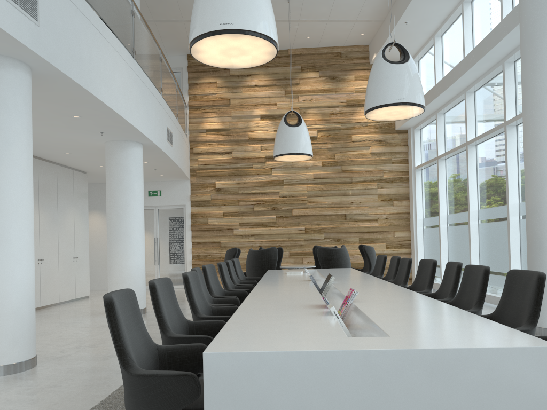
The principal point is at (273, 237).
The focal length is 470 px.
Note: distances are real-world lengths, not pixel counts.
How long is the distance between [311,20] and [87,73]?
7536 mm

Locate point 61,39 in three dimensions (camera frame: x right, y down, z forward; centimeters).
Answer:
(-227, -213, 508)

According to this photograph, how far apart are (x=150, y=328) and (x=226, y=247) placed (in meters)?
6.48

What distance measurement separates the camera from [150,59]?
28.5 ft

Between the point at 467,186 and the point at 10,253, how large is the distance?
875 cm

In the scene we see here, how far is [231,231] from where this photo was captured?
13.4 m

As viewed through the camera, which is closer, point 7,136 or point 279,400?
point 279,400

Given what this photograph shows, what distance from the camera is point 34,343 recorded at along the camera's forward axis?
16.0ft

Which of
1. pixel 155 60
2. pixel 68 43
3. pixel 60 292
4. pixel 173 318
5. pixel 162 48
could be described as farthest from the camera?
pixel 162 48

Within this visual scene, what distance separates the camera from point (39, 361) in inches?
201

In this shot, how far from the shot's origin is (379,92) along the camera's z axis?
22.0ft

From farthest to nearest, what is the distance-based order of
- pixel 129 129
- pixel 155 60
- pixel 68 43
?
1. pixel 155 60
2. pixel 129 129
3. pixel 68 43

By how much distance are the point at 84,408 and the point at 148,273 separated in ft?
34.1

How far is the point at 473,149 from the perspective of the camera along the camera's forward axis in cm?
965

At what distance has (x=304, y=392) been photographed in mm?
2003

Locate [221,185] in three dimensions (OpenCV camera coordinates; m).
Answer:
(-1.46, -1.48, 13.43)

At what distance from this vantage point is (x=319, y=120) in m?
13.3

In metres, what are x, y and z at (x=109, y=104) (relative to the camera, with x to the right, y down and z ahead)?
(-2.21, -1.80, 6.39)

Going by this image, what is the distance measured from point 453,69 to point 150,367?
29.2ft

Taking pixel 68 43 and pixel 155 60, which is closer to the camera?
pixel 68 43

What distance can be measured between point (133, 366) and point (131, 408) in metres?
0.21

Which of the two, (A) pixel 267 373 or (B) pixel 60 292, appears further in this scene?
(B) pixel 60 292

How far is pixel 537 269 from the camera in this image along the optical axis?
5824 millimetres
